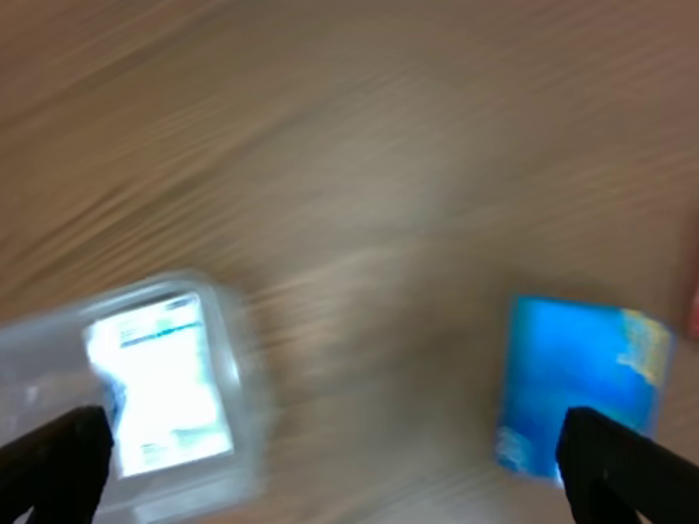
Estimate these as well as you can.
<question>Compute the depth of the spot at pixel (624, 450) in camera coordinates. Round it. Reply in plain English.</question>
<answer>From the lens, the spot at pixel (624, 450) is about 3 inches away.</answer>
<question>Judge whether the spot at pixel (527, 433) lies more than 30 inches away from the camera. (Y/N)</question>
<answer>N</answer>
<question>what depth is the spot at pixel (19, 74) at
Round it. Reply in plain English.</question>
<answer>Along the camera's viewing axis, the spot at pixel (19, 74) is 15 inches out.</answer>
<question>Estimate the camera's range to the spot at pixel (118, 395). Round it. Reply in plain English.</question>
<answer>The picture puts the spot at pixel (118, 395) at a depth of 12 inches.</answer>
